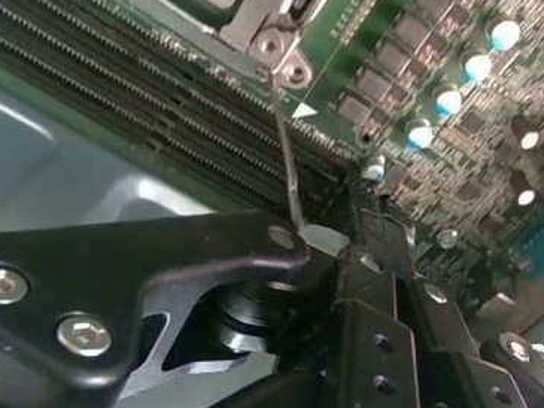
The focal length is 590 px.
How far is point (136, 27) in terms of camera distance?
0.199m

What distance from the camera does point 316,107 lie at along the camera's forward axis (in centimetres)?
20.4

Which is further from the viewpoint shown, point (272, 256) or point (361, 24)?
point (361, 24)

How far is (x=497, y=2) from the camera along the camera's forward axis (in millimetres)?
179

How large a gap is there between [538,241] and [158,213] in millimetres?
141

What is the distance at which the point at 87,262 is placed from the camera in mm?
82

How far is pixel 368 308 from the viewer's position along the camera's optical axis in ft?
0.316

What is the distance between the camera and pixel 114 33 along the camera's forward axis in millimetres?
200

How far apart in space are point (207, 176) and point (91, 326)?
0.154 m

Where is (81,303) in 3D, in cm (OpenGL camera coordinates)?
(-2.4, -1.2, -7.5)

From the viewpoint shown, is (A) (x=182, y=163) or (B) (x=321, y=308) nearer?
(B) (x=321, y=308)

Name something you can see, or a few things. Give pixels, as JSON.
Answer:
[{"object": "thin wire locking lever", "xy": [285, 151]}]

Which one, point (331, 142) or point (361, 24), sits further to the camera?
point (331, 142)

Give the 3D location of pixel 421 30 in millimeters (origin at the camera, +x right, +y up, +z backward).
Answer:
(45, 52, -180)

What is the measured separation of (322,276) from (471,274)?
13.4cm

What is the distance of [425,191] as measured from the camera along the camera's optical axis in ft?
0.705

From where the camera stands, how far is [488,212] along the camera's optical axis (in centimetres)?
21.5

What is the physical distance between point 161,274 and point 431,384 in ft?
0.157
